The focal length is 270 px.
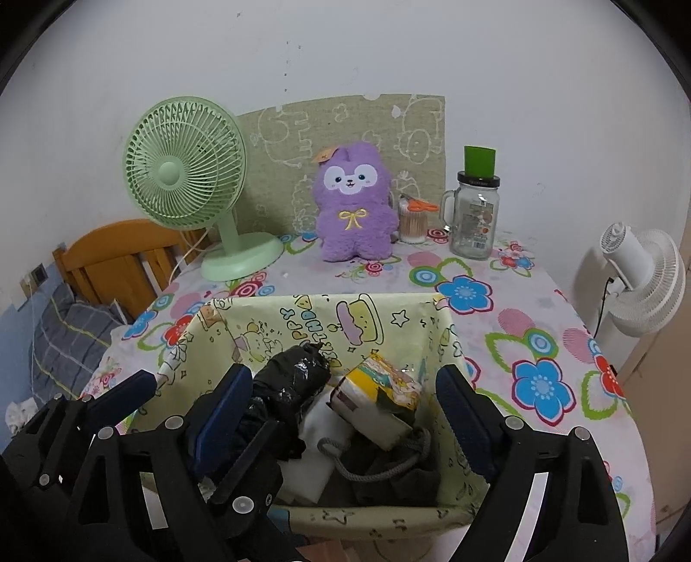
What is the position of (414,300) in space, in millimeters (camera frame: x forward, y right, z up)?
(187, 51, -3)

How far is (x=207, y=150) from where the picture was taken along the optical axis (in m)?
0.286

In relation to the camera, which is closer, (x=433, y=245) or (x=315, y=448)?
(x=315, y=448)

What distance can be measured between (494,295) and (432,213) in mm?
200

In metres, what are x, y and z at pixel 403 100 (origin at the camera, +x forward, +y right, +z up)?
(0.390, 0.113, 0.366)

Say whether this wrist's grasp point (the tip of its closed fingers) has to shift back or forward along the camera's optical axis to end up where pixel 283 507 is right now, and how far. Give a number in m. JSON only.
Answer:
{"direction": "back", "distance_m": 0.046}

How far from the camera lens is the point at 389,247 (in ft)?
1.420

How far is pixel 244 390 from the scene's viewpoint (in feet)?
0.340

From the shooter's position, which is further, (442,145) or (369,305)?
(442,145)

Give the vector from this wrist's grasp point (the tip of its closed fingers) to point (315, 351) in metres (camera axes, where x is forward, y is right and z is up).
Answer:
(0.041, -0.019, 0.001)

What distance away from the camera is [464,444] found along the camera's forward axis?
7.6 centimetres

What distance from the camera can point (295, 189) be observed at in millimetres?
520

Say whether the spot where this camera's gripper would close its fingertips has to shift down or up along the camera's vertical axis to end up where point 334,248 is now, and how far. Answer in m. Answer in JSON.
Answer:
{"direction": "up", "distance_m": 0.114}

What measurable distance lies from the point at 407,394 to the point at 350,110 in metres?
0.484

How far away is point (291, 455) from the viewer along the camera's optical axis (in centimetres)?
13.5

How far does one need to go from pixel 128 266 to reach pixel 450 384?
0.915 m

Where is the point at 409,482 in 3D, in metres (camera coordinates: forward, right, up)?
(0.113, 0.035, -0.099)

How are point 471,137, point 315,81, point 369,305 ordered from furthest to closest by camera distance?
point 471,137
point 315,81
point 369,305

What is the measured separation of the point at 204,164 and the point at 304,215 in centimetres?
27.7

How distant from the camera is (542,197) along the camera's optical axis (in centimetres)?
44.8

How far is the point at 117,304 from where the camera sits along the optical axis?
2.348 ft

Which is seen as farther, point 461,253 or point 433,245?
point 433,245

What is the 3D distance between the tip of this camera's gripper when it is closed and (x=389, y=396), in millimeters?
45

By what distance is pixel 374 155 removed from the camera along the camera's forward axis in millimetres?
432

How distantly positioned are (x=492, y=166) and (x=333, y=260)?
0.306 meters

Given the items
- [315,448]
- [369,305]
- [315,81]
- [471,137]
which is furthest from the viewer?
[471,137]

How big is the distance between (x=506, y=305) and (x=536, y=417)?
16.8cm
